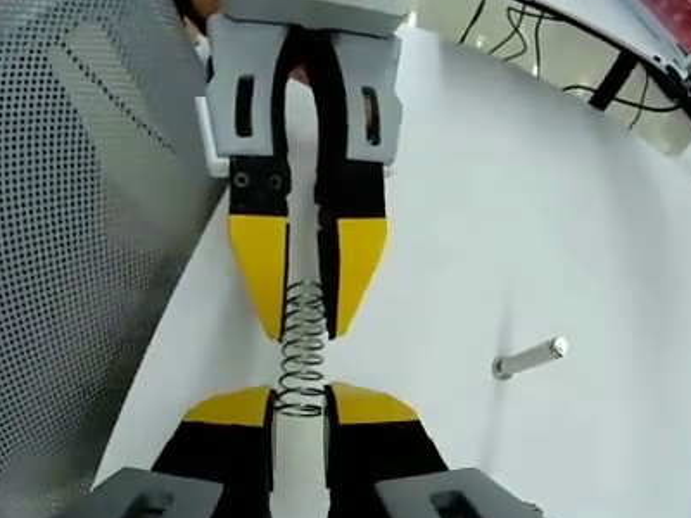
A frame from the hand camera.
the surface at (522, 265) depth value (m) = 0.257
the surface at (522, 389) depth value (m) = 0.213
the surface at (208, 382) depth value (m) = 0.181
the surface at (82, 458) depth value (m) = 0.176
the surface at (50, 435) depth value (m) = 0.146
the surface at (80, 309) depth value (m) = 0.172
